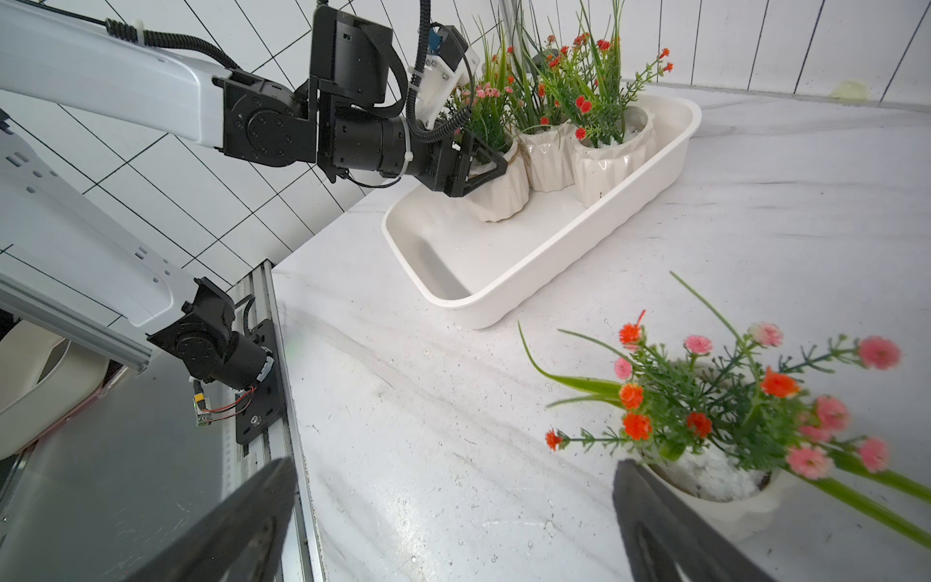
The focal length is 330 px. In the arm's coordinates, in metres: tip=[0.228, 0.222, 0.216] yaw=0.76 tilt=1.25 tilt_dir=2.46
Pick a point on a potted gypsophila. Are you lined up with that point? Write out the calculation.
Potted gypsophila: pixel (715, 493)
Where the gripper would land if lowered vertically: (551, 564)
Gap right in the image ≈ 0.096 m
Gap up in the image ≈ 0.017 m
Image right, in the arm's axes = (cos(yaw), sin(yaw)) = (cos(0.76), sin(0.76)) = (0.725, 0.689)
Image up, in the arm's axes = (-sin(yaw), cos(yaw)) = (-0.689, 0.725)
Move = gap right · image right + gap up · image up = 0.096 · (0.725, 0.689) + 0.017 · (-0.689, 0.725) = (0.058, 0.078) m
Goal = tip + move = (0.228, 0.222) + (0.058, 0.078) = (0.286, 0.300) m
Length of the move = √(0.058² + 0.078²) = 0.097 m
Lined up (within 0.02 m)? 0.097 ≥ 0.02, so no
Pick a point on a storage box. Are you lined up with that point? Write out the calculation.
Storage box: pixel (503, 307)
Where the gripper would land if lowered vertically: (551, 564)
Gap right in the image ≈ -0.009 m
Gap up in the image ≈ 0.207 m
Image right, in the arm's axes = (cos(yaw), sin(yaw)) = (cos(0.76), sin(0.76)) = (0.725, 0.689)
Image up, in the arm's axes = (-sin(yaw), cos(yaw)) = (-0.689, 0.725)
Move = gap right · image right + gap up · image up = -0.009 · (0.725, 0.689) + 0.207 · (-0.689, 0.725) = (-0.149, 0.144) m
Goal = tip + move = (0.228, 0.222) + (-0.149, 0.144) = (0.079, 0.366) m
Length of the move = √((-0.149)² + 0.144²) = 0.207 m
Lined up (within 0.02 m)? 0.207 ≥ 0.02, so no
